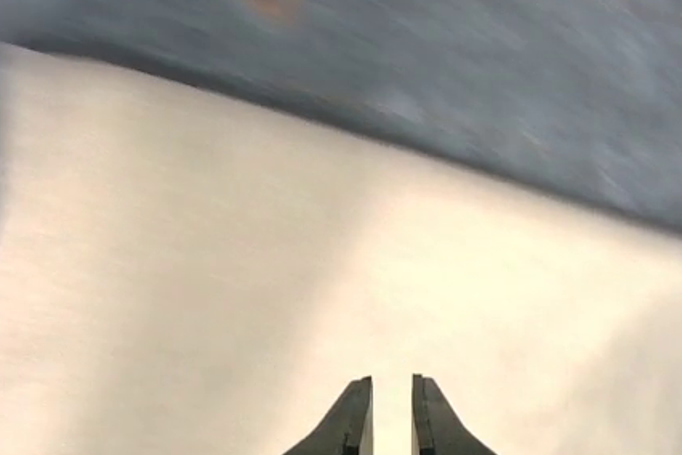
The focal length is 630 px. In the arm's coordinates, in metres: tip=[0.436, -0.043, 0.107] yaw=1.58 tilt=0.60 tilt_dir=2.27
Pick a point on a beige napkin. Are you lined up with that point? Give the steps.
Beige napkin: at (202, 258)
Where the gripper would land if lowered straight down: (263, 244)
Gap right in the image: about -0.022 m
Gap up in the image: about -0.001 m
Image right, in the arm's axes = (cos(yaw), sin(yaw)) = (cos(1.58), sin(1.58)) = (-0.009, 1.000)
Image up, in the arm's axes = (-sin(yaw), cos(yaw)) = (-1.000, -0.009)
Move = gap right * image right + gap up * image up = -0.022 * (-0.009, 1.000) + (-0.001) * (-1.000, -0.009) = (0.001, -0.022) m
Goal = tip + move = (0.436, -0.043) + (0.001, -0.022) = (0.437, -0.065) m
Length of the move = sqrt(0.001^2 + (-0.022)^2) = 0.022 m
Lined up (within 0.02 m)? 0.022 >= 0.02, so no
